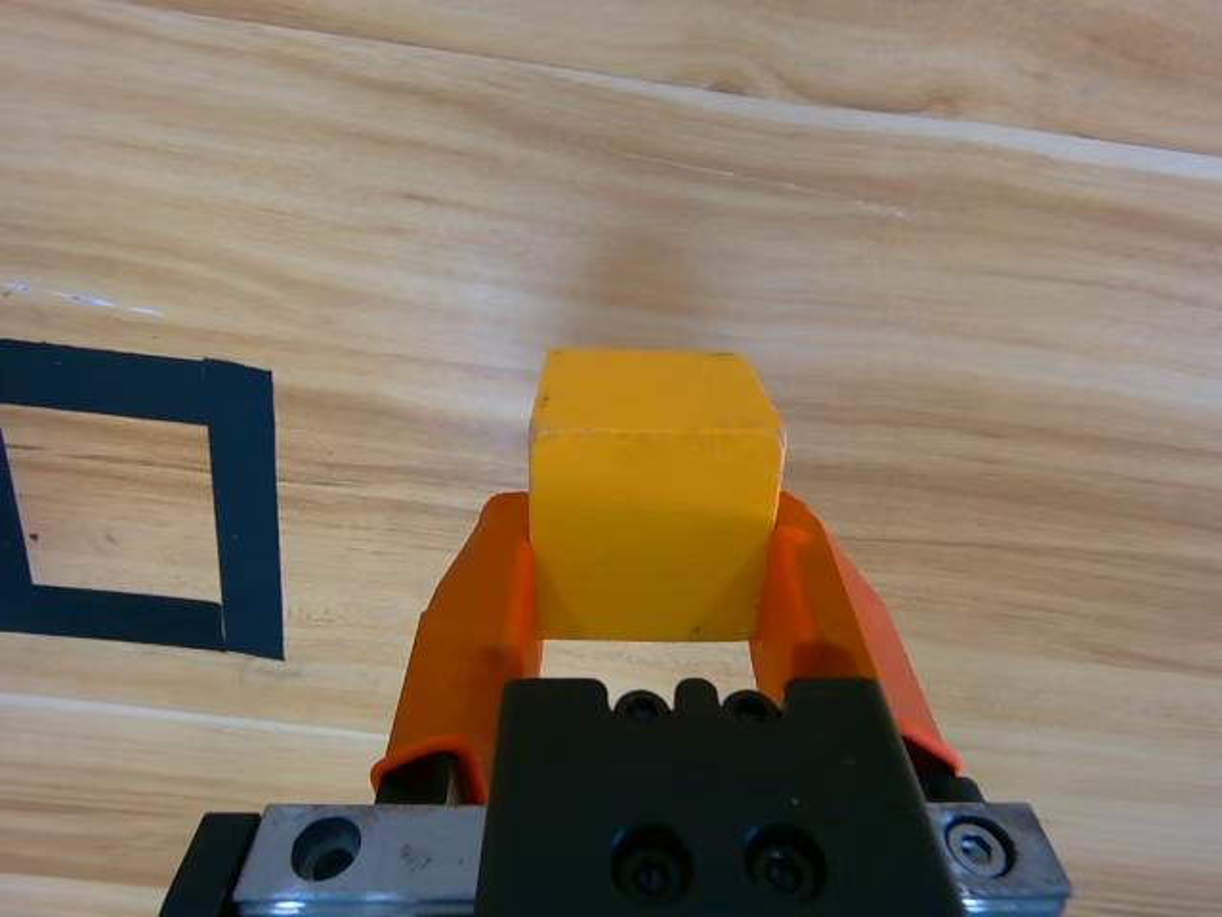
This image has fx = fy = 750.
Query: Can you estimate how wide the yellow cube @ x=655, y=444 actually is? Reply in plain English.
Result: It's about 40mm across.
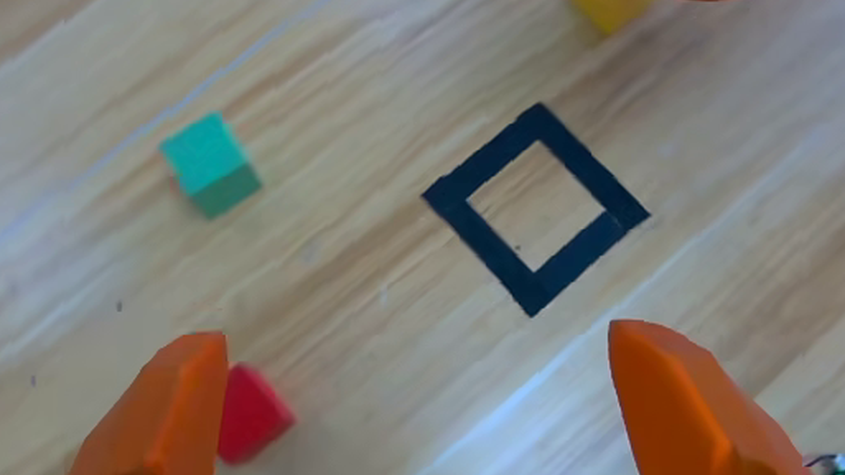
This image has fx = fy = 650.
Query: Can you estimate how wide the green cube @ x=218, y=177 actually is? Reply in plain English.
Result: It's about 42mm across.
